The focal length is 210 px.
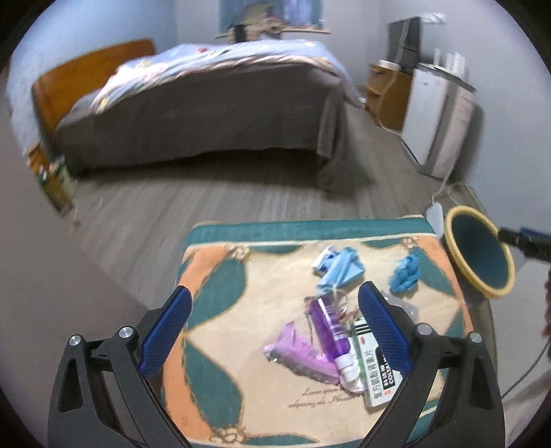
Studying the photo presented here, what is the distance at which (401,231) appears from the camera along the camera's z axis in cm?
36.0

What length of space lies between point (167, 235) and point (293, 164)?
62.1 centimetres

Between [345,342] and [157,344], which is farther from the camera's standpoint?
[345,342]

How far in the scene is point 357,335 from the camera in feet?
0.763

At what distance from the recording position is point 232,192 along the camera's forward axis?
817 millimetres

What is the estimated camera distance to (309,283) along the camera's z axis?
317mm

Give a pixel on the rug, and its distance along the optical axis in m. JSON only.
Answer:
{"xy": [220, 276], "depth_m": 0.323}

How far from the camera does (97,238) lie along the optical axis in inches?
26.47

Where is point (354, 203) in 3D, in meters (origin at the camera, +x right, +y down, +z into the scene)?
(0.296, -0.090, 0.765)

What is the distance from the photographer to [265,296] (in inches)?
11.98

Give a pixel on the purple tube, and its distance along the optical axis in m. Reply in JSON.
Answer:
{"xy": [329, 329], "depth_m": 0.238}

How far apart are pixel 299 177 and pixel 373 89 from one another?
121.5cm

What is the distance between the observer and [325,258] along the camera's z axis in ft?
1.082

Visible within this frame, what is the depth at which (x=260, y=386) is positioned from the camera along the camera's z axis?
21.4 cm

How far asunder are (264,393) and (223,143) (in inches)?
32.77

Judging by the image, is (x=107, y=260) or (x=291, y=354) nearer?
(x=291, y=354)

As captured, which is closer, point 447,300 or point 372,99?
point 447,300

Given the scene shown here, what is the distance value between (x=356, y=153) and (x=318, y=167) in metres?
0.382

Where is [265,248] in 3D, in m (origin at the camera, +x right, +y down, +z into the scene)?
(-0.018, 0.035, 0.353)
